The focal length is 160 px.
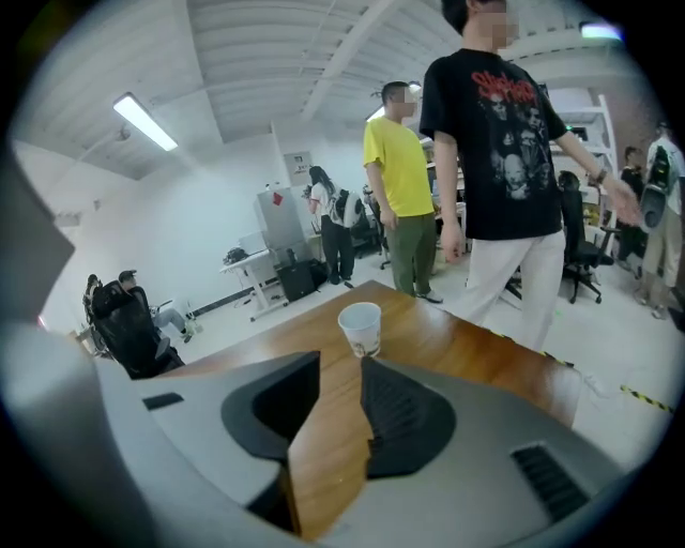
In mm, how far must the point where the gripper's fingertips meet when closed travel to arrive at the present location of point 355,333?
152

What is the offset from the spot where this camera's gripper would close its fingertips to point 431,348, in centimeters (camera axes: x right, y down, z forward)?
(17.3, 8.8, 15.3)

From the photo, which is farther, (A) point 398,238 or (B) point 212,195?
(B) point 212,195

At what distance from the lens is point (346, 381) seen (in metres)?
0.25

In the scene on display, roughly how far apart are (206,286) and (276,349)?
2938mm

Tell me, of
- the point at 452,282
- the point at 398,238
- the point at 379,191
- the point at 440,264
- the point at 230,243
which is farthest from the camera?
the point at 230,243

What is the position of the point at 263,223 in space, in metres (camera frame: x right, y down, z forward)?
(-1.125, -0.704, 2.142)

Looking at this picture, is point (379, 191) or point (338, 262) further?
point (338, 262)

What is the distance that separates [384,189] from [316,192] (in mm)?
1167

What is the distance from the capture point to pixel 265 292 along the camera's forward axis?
2552mm

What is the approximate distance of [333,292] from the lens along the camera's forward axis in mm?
2098

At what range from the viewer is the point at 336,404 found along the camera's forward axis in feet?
0.69

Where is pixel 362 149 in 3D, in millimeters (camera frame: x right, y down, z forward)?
(444, -2665, 2994)

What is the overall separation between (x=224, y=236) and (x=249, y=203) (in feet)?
2.25

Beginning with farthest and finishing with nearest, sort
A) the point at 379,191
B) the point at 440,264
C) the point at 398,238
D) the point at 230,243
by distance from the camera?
the point at 230,243 > the point at 440,264 > the point at 398,238 > the point at 379,191

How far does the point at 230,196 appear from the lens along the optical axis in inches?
86.67

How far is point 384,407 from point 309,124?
12.015ft

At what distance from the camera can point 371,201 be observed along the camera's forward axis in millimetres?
1762

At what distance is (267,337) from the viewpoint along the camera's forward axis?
1.334 feet

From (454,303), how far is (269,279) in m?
2.79

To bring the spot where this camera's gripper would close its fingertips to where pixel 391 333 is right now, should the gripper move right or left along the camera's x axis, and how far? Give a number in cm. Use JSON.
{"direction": "right", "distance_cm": 11.3}

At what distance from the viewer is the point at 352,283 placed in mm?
2207

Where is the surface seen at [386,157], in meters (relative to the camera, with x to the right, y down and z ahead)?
(0.278, -0.705, 0.855)

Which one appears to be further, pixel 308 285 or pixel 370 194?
pixel 308 285

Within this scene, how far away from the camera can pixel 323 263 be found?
8.297 ft

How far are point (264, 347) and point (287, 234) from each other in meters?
2.13

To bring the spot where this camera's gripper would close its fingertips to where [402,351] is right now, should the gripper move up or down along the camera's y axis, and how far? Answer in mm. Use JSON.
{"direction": "down", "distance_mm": 97}
